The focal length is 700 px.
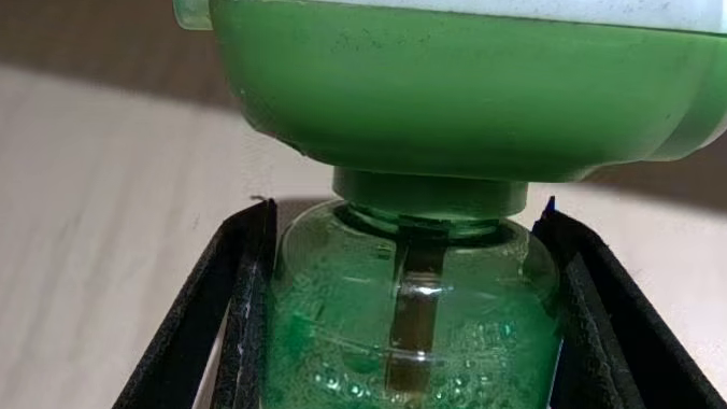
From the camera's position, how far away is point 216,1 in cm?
9.0

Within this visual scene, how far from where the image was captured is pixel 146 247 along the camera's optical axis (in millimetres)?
167

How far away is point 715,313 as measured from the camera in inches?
6.62

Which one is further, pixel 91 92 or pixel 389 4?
pixel 91 92

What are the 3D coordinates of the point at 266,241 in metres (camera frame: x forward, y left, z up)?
(0.119, 0.017, -0.006)

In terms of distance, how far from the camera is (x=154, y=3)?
0.220m

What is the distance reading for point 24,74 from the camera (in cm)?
19.8

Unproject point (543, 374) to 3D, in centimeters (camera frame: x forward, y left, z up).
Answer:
(10.7, -2.8, -2.6)

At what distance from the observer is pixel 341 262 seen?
10.5 cm

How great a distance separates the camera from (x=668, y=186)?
19.1 centimetres

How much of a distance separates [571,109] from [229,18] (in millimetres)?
44

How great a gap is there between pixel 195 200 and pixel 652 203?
11.9 centimetres

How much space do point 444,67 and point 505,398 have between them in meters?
0.050

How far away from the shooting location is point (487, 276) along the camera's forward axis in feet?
0.340

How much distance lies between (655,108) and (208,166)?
0.122 m

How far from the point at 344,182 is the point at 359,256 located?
1.1 centimetres

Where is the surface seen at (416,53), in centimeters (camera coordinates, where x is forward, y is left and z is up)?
(8.4, -0.6, 1.8)

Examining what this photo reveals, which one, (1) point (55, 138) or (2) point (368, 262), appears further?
(1) point (55, 138)

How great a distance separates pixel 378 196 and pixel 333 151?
1.1 centimetres

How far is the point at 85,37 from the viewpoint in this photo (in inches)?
8.23

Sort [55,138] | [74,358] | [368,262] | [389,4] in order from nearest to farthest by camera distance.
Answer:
[389,4] < [368,262] < [74,358] < [55,138]

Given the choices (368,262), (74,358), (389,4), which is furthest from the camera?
(74,358)

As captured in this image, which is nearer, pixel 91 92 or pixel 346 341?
pixel 346 341
